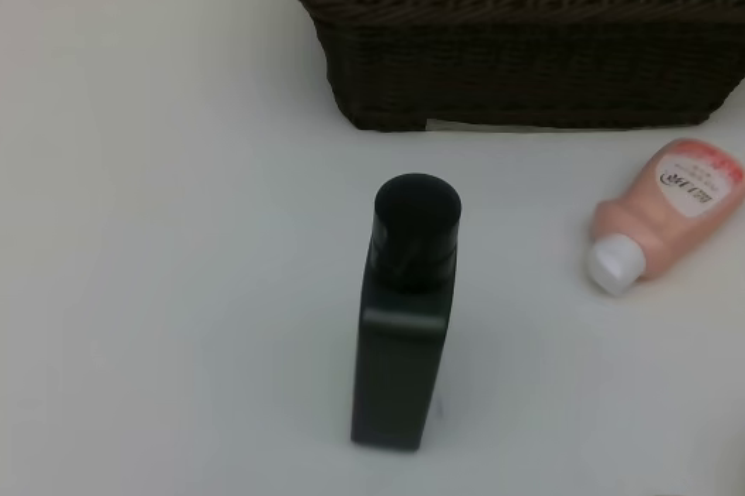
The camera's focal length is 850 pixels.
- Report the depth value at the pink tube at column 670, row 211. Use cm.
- Approx. 46.2 centimetres.
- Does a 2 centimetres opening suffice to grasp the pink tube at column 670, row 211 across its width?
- No.
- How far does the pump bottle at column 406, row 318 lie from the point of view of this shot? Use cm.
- Approx. 31.6 centimetres.
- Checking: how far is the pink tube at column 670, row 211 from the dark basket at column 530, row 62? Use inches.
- Approx. 4.4 inches.
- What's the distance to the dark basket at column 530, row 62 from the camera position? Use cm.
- Approx. 48.3 centimetres.
